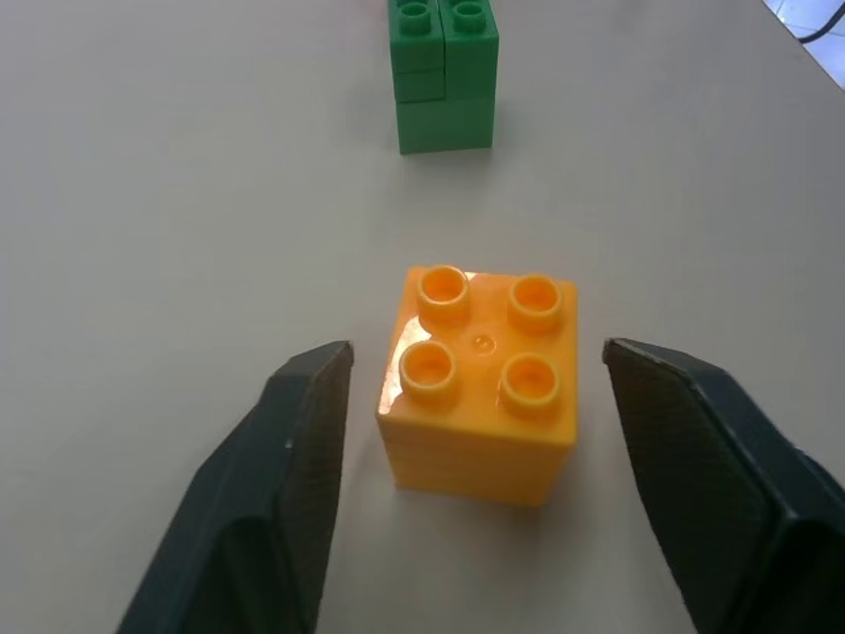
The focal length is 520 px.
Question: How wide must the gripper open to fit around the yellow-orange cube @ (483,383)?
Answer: ~1.3 inches

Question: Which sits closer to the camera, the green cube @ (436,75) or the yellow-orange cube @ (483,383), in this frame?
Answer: The yellow-orange cube

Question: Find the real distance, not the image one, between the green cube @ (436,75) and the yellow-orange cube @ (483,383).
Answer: ~4.1 inches

